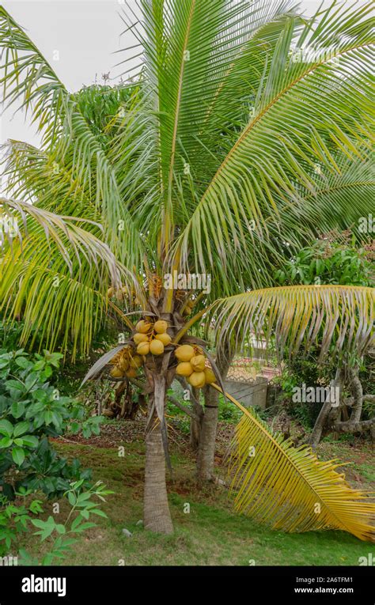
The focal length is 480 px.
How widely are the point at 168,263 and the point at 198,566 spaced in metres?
2.22

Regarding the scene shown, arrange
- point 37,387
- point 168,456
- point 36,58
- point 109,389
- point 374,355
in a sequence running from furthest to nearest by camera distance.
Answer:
point 109,389 → point 374,355 → point 168,456 → point 36,58 → point 37,387

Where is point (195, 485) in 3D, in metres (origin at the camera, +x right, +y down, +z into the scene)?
(0.09, 2.05, 5.31)

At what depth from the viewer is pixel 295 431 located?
8.47 m

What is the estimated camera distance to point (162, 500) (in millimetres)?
3891

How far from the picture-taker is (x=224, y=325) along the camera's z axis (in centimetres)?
311

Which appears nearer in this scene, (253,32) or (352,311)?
(352,311)

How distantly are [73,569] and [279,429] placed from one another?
5.96 metres

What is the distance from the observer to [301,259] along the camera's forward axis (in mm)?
3770

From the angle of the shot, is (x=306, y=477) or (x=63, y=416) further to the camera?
(x=306, y=477)

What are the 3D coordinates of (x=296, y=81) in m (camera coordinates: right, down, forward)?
(0.68, -1.39, 2.98)

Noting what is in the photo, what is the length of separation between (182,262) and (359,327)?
139cm

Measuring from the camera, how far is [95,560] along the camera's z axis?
3.35 meters

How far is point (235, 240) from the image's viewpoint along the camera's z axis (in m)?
3.16

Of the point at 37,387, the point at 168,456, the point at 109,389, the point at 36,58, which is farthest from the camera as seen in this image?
the point at 109,389

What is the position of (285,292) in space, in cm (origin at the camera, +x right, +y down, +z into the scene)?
(64, -7, 311)

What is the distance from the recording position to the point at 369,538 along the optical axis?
154 inches

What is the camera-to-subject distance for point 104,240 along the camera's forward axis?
3.64m

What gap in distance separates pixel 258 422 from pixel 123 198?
2.06 meters

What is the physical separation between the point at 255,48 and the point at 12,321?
2.92 m

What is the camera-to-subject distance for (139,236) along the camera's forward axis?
369 centimetres

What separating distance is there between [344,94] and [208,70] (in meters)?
0.93
